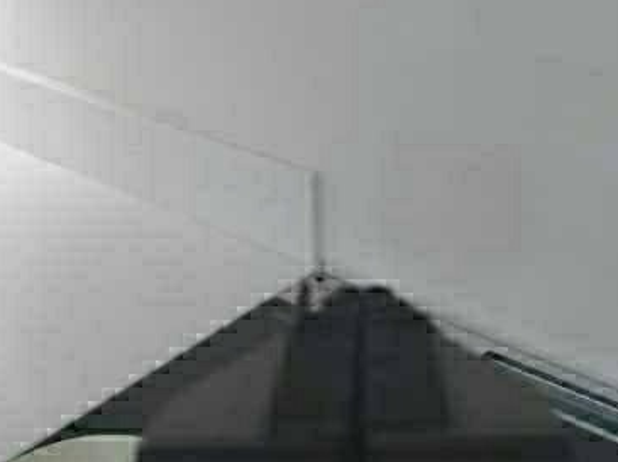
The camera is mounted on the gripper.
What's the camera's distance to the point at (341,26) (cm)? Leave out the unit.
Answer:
90.0
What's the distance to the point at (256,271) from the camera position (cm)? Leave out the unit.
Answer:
101.1
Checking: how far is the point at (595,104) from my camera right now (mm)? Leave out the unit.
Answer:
779
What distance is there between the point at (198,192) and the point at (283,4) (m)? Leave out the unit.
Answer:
0.243
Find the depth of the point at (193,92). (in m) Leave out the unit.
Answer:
1.045
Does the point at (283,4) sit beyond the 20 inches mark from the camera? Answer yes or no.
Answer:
yes
